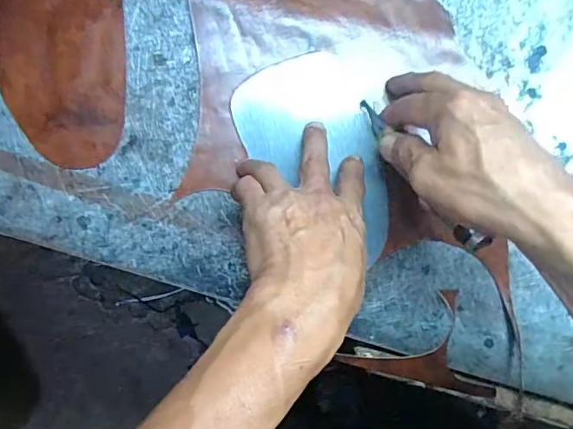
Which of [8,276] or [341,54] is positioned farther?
[8,276]

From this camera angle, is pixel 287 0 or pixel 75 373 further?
pixel 75 373

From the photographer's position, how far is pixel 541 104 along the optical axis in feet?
1.366

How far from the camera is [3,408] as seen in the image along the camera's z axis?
4.392 feet

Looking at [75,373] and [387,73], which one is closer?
[387,73]

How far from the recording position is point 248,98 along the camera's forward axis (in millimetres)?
399

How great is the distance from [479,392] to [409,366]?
6.3cm

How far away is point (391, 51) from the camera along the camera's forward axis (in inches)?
15.95

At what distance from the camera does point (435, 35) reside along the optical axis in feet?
1.340

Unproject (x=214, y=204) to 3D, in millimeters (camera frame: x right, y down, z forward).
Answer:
(-56, -5, 395)

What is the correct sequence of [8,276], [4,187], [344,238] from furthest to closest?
[8,276], [4,187], [344,238]

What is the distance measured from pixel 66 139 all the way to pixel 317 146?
0.622 ft

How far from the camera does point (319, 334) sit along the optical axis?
0.258 meters

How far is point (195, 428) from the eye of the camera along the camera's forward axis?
0.731 ft

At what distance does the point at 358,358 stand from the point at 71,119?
29.1cm

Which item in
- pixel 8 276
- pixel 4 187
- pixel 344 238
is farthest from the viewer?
pixel 8 276

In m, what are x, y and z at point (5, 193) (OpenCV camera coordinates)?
(-0.214, -0.014, 0.381)

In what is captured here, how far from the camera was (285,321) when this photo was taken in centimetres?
25.4

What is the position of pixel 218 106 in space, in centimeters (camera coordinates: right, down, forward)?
(-5.3, -8.0, 39.8)

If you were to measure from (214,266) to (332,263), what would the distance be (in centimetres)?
13.6

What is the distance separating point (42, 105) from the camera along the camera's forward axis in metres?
0.387

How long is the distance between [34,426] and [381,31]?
149.0 centimetres

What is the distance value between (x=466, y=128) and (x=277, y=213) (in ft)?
0.381
